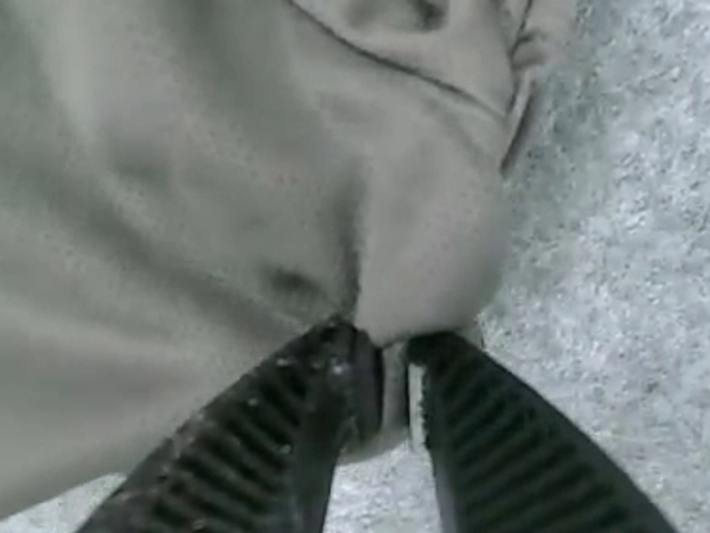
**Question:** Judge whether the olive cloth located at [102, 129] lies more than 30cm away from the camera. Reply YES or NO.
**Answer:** NO

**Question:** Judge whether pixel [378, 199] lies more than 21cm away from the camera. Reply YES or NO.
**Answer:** NO

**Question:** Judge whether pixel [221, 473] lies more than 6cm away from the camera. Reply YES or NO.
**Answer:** YES

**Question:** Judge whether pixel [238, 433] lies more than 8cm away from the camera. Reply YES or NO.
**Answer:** YES

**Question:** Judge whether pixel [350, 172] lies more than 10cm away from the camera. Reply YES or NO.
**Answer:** YES

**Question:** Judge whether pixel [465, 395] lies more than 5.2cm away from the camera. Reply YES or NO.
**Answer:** YES

